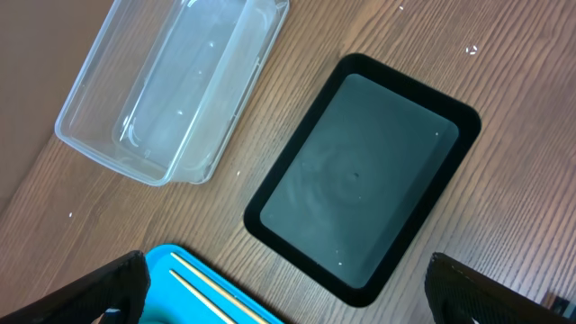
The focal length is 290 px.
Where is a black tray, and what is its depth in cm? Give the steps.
Pixel: (373, 156)
Edges: (300, 269), (419, 83)
Apparent span = sqrt((419 - 300)^2 + (269 - 83)^2) = 221 px
Actual span: about 28.0 cm
Distance = focal length * actual span / apparent span = 290 * 28.0 / 221 = 36.7 cm
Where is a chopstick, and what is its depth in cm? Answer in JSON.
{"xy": [184, 264], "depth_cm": 41.4}
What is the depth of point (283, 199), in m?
0.403
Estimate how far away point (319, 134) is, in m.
0.404
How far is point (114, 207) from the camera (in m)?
0.458
